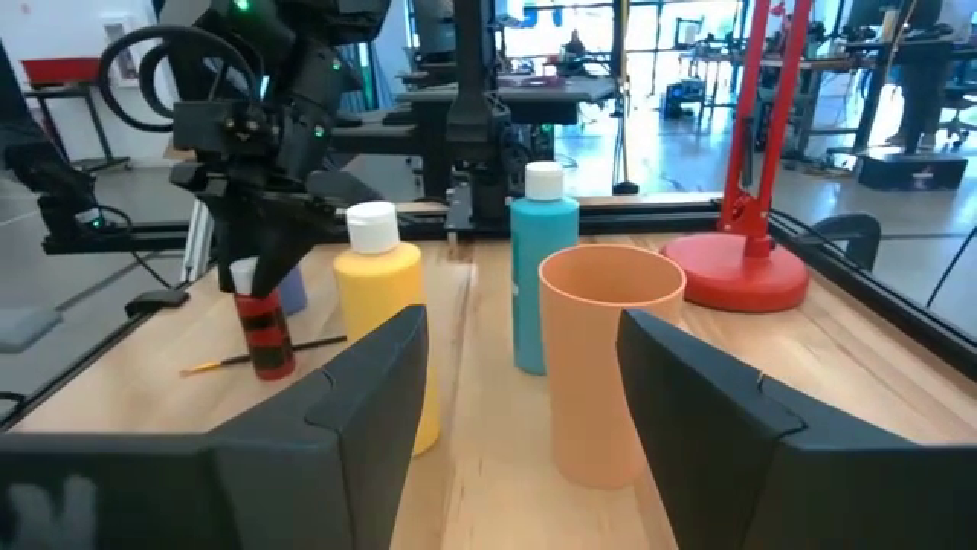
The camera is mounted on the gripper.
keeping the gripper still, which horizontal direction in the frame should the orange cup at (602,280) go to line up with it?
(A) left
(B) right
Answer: A
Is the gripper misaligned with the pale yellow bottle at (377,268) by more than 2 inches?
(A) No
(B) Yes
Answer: B
